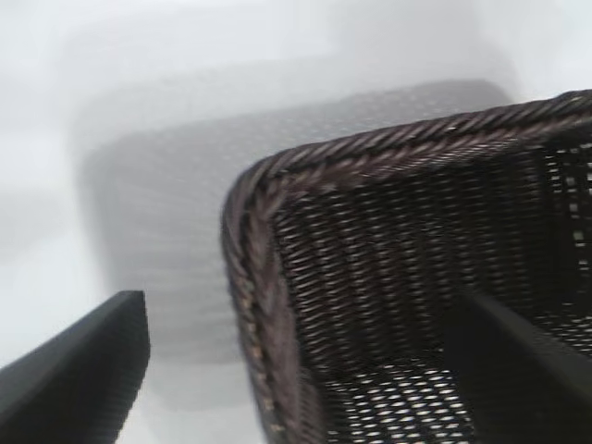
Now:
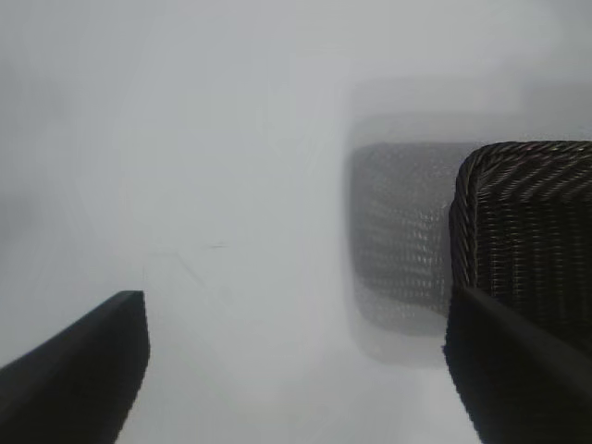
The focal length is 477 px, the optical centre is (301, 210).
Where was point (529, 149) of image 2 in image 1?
[331, 153]
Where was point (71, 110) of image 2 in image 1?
out of view
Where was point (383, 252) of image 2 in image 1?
[170, 303]
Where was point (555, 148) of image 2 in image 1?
[372, 143]
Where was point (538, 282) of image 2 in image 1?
[386, 294]
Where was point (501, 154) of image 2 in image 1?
[287, 174]
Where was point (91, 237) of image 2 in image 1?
out of view
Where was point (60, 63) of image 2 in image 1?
out of view
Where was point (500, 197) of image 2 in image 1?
[323, 189]
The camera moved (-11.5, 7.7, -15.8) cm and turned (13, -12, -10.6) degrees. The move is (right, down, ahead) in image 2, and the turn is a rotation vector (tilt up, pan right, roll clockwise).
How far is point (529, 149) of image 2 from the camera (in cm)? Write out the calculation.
Match in image 1: (331, 153)
Lens distortion: small
Without the rotation = (331, 153) rotated by (-13, 12, 10.6) degrees = (434, 278)
Parallax in y = 278 - 149 = 129 px
Pixels from centre = 278 - 210 = 68 px
Depth = (focal length * move down - pixels from centre * move ahead) / parallax = (477 * 7.7 - 68 * (-15.8)) / 129 = (3672.9 - (-1074.4)) / 129 = 4747.3 / 129 = 36.8 cm
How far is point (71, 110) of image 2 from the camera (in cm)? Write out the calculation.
Match in image 1: out of view, so can't triangulate
Estimated depth: about 46.3 cm
